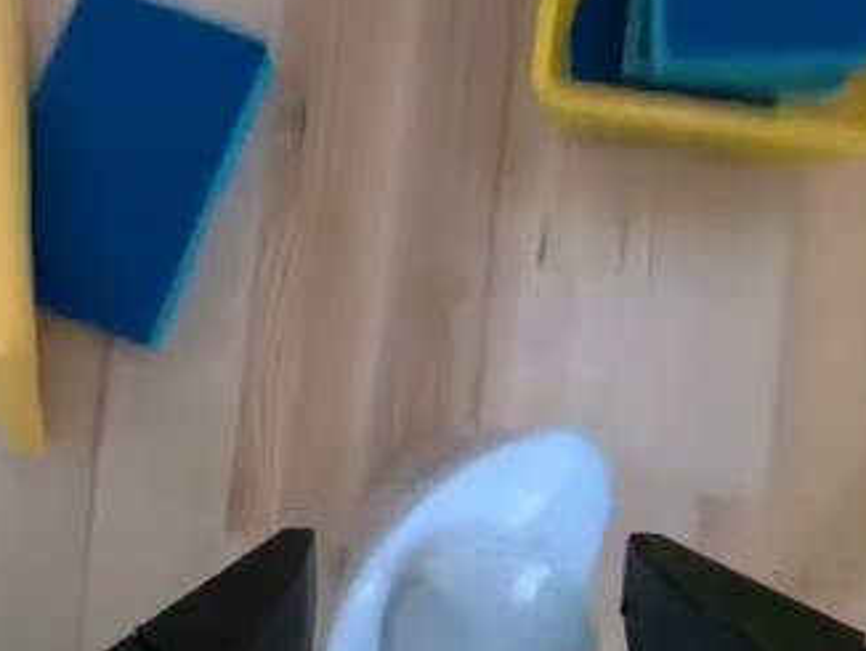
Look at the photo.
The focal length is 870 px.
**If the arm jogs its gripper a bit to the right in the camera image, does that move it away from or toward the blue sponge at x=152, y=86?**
away from

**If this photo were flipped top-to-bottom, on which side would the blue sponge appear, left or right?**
left

